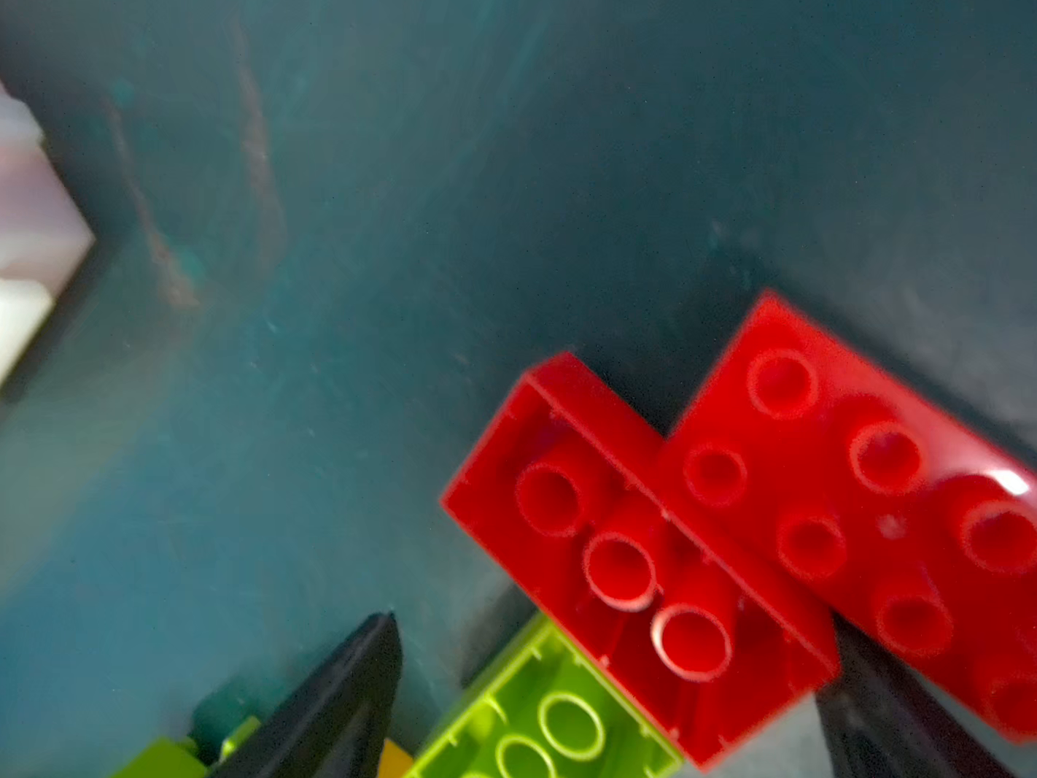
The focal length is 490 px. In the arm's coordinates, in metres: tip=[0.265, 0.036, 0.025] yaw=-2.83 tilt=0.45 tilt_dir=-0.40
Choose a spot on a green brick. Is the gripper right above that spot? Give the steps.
Green brick: pixel (542, 751)
Going straight down, the gripper lands at: (586, 638)
Offset right in the picture ≈ -0.007 m
Offset up in the picture ≈ -0.021 m
Picture right, in the arm's axes = (cos(yaw), sin(yaw)) = (cos(-2.83), sin(-2.83)) = (-0.952, -0.307)
Picture up, in the arm's axes = (-sin(yaw), cos(yaw)) = (0.307, -0.952)
Move = offset right × picture right + offset up × picture up = -0.007 × (-0.952, -0.307) + (-0.021) × (0.307, -0.952) = (0.000, 0.022) m
Goal = tip + move = (0.265, 0.036) + (0.000, 0.022) = (0.265, 0.058) m
Length of the move = √(0.000² + 0.022²) = 0.022 m
Lined up (within 0.02 m)? 0.022 ≥ 0.02, so no
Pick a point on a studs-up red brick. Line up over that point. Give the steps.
Studs-up red brick: pixel (815, 495)
Going straight down, the gripper lands at: (586, 638)
Offset right in the picture ≈ 0.039 m
Offset up in the picture ≈ 0.035 m
Picture right, in the arm's axes = (cos(yaw), sin(yaw)) = (cos(-2.83), sin(-2.83)) = (-0.952, -0.307)
Picture up, in the arm's axes = (-sin(yaw), cos(yaw)) = (0.307, -0.952)
Move = offset right × picture right + offset up × picture up = 0.039 × (-0.952, -0.307) + 0.035 × (0.307, -0.952) = (-0.026, -0.045) m
Goal = tip + move = (0.265, 0.036) + (-0.026, -0.045) = (0.239, -0.009) m
Length of the move = √((-0.026)² + (-0.045)²) = 0.052 m
Lined up to begin with (within 0.02 m)? 0.052 ≥ 0.02, so no
